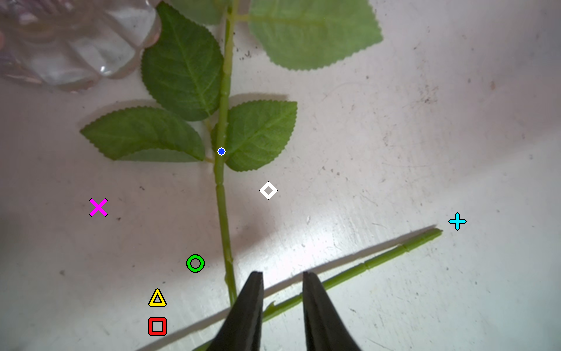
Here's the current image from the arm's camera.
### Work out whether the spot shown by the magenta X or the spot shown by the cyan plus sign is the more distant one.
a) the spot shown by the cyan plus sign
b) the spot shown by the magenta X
a)

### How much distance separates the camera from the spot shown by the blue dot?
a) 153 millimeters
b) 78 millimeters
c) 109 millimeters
c)

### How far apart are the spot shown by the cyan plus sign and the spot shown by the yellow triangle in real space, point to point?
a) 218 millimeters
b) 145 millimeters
a)

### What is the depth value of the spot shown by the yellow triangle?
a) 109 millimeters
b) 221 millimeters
a)

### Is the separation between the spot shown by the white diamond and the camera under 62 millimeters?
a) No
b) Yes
a)

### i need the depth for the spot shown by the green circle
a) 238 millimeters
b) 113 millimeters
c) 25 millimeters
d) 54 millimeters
b)

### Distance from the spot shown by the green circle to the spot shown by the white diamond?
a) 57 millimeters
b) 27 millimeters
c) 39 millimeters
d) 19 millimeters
a)

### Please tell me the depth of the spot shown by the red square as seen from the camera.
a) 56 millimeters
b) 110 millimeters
b)

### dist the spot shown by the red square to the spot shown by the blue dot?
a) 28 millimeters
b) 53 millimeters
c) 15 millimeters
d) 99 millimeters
d)

